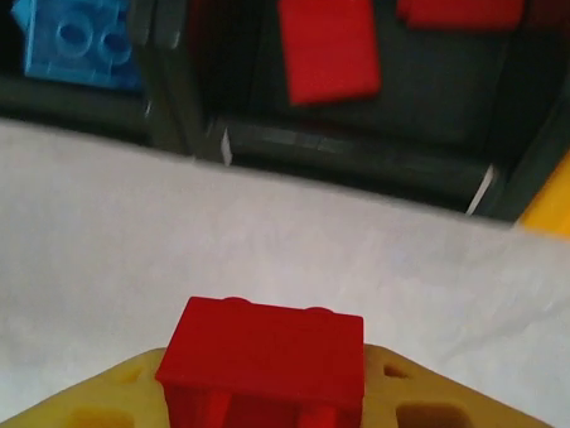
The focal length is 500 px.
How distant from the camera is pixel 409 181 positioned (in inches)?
6.81

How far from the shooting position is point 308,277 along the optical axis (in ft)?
0.737

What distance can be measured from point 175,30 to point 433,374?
0.366 feet

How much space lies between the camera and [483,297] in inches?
8.30

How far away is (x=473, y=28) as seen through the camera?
0.185 meters

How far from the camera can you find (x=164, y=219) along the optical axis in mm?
235

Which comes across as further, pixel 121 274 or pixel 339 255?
pixel 121 274

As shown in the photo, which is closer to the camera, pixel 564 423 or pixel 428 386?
pixel 428 386

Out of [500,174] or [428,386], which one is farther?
[500,174]

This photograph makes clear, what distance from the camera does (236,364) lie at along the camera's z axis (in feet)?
0.256

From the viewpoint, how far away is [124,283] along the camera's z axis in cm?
24.5

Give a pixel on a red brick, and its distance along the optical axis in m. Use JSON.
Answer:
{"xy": [262, 351], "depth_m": 0.081}

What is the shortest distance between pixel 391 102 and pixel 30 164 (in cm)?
18.0

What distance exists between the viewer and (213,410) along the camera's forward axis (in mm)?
72

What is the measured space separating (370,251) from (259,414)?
5.75 inches

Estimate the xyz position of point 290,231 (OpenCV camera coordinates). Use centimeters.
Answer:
(0.2, 0.8, 22.3)

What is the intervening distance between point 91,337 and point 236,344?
20.0 centimetres

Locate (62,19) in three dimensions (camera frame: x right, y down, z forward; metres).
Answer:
(-0.082, -0.072, 0.175)
